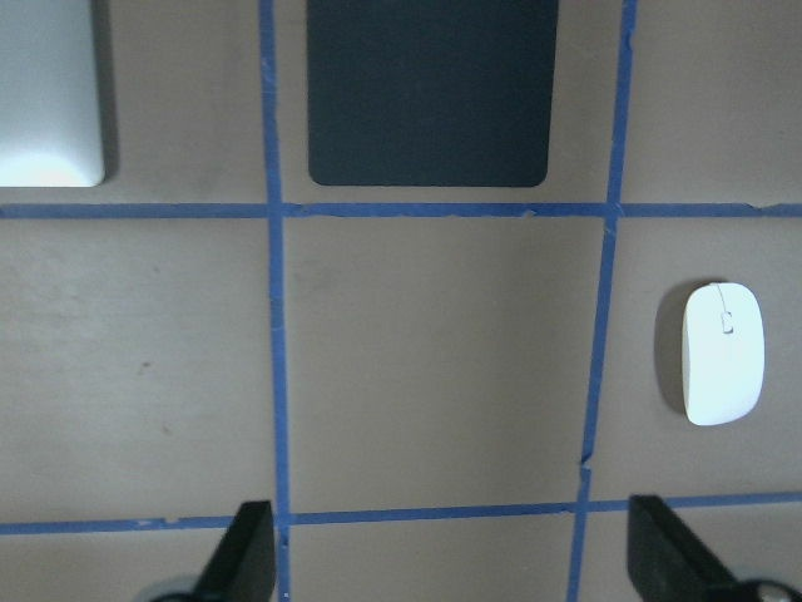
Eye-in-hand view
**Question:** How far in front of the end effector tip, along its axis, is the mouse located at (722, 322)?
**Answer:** approx. 26.7 centimetres

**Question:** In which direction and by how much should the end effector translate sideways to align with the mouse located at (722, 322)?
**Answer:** right by 21.9 centimetres

